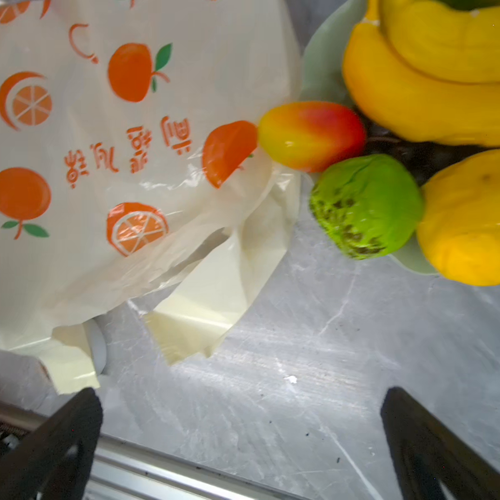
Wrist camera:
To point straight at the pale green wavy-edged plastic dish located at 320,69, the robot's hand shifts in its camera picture up.
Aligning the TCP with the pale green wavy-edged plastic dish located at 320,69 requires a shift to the right.
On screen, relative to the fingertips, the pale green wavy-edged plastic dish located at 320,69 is higher.
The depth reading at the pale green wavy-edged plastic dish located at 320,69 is 24 centimetres.
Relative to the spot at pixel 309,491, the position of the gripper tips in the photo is higher.
